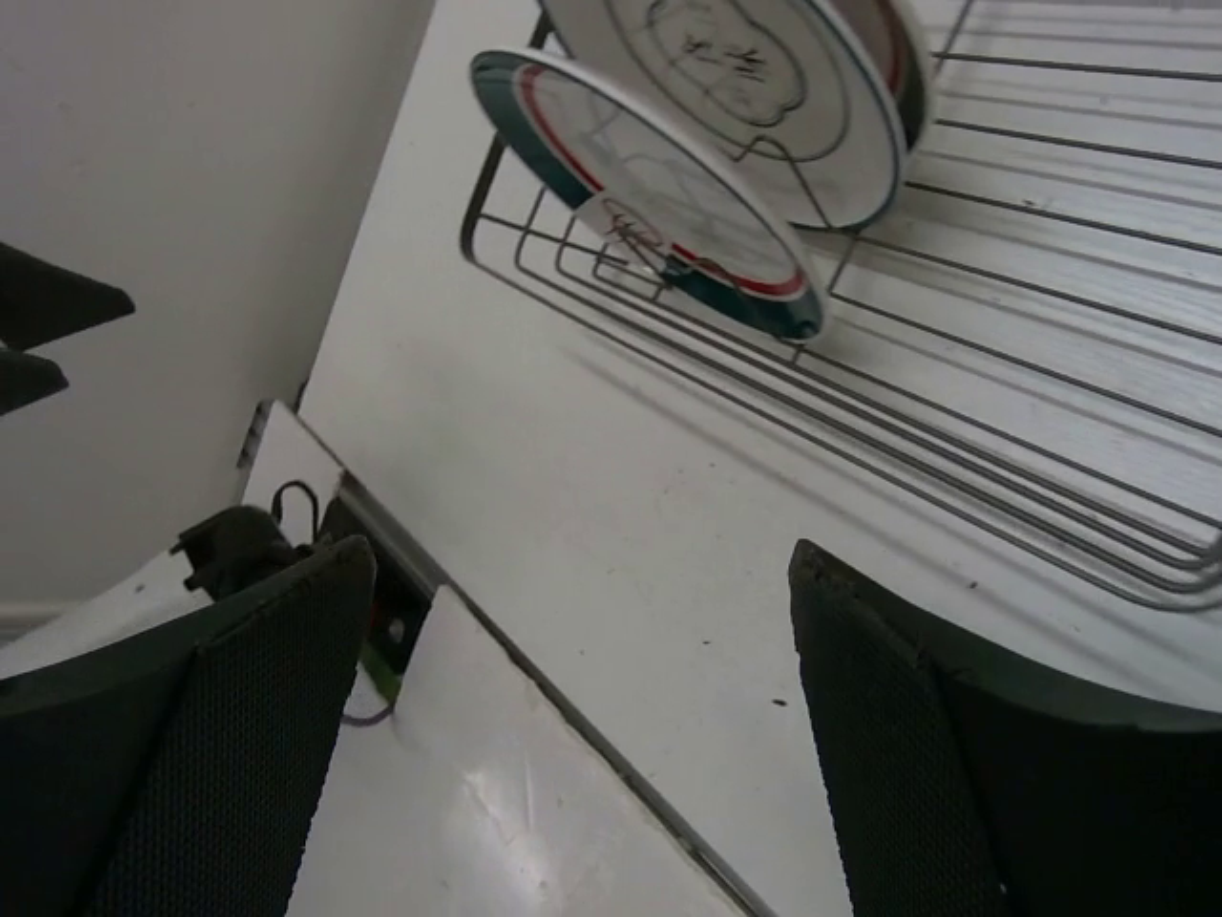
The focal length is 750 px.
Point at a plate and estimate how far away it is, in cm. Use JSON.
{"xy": [642, 182], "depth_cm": 36.9}
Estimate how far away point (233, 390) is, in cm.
85.5
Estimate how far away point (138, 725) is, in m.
0.075
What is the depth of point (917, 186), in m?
0.373
